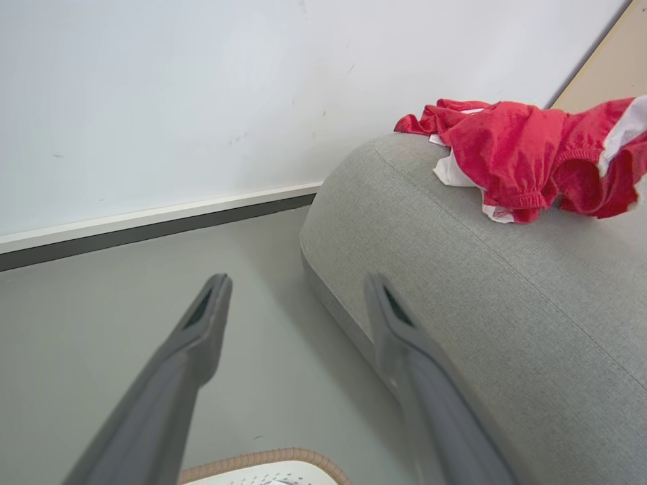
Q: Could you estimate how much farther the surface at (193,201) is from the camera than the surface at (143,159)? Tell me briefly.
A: 126 millimetres more distance.
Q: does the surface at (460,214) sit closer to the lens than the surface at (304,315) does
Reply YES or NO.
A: YES
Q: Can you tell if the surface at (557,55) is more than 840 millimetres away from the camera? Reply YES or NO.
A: YES
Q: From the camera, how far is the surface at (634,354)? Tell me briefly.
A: Somewhere near 331 millimetres.
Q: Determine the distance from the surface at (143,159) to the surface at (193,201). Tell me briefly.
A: The distance is about 140 millimetres.
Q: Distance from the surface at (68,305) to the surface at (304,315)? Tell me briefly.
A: roughly 405 millimetres
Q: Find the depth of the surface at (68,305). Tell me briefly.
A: 475 millimetres or so.
